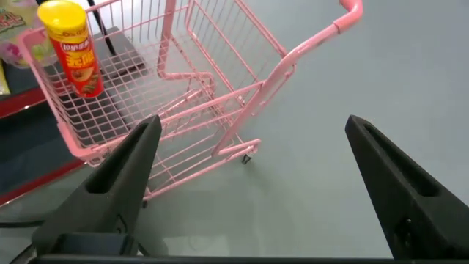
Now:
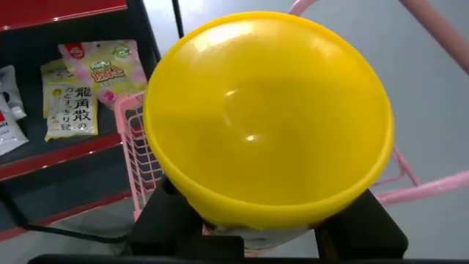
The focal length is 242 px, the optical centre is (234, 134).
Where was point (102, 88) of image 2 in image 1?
[2, 41]
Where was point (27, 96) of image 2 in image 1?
out of view
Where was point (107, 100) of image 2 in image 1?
[12, 55]
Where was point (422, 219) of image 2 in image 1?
[337, 136]
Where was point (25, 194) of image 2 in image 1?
out of view
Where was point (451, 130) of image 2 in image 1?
[350, 63]
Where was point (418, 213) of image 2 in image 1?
[334, 131]
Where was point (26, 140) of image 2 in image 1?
out of view
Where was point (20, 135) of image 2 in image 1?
out of view
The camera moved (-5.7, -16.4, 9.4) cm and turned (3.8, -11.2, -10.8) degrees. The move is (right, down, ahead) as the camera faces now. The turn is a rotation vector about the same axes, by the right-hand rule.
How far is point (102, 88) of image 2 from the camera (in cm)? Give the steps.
Same point in image 1: (2, 41)
Lens distortion: small
Without the rotation = (2, 41) rotated by (-3.8, 11.2, 10.8) degrees = (99, 39)
Disparity in y = 39 - 88 = -49 px
Pixels from centre = 39 - 134 = -95 px
Depth = (focal length × move down - pixels from centre × move ahead) / disparity = (242 × (-16.4) - (-95) × 9.4) / (-49) = (-3968.8 - (-893)) / (-49) = -3075.8 / (-49) = 62.8 cm
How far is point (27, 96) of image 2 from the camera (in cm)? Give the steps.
Same point in image 1: out of view, so can't triangulate
Depth by eye ≈ 68.9 cm
